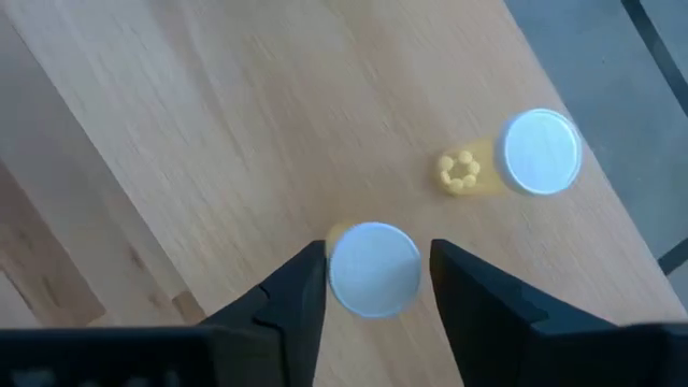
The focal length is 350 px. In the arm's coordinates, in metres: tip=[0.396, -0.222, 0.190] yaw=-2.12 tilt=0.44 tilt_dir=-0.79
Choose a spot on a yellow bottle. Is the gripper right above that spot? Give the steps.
Yellow bottle: at (373, 269)
Going straight down, the gripper lands at: (384, 253)
Error right in the picture ≈ -0.005 m
Error up in the picture ≈ -0.003 m
Picture right, in the arm's axes = (cos(yaw), sin(yaw)) = (cos(-2.12), sin(-2.12)) = (-0.522, -0.853)
Picture up, in the arm's axes = (-sin(yaw), cos(yaw)) = (0.853, -0.522)
Move = error right × picture right + error up × picture up = -0.005 × (-0.522, -0.853) + (-0.003) × (0.853, -0.522) = (0.000, 0.006) m
Goal = tip + move = (0.396, -0.222) + (0.000, 0.006) = (0.396, -0.216) m
Length of the move = √(0.000² + 0.006²) = 0.006 m
Lined up (within 0.02 m)? 0.006 < 0.02, so yes
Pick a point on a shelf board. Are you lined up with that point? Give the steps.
Shelf board: at (194, 118)
Going straight down, the gripper lands at: (384, 253)
Error right in the picture ≈ -0.074 m
Error up in the picture ≈ 0.053 m
Picture right, in the arm's axes = (cos(yaw), sin(yaw)) = (cos(-2.12), sin(-2.12)) = (-0.522, -0.853)
Picture up, in the arm's axes = (-sin(yaw), cos(yaw)) = (0.853, -0.522)
Move = error right × picture right + error up × picture up = -0.074 × (-0.522, -0.853) + 0.053 × (0.853, -0.522) = (0.084, 0.035) m
Goal = tip + move = (0.396, -0.222) + (0.084, 0.035) = (0.480, -0.187) m
Length of the move = √(0.084² + 0.035²) = 0.091 m
Lined up (within 0.02 m)? 0.091 ≥ 0.02, so no
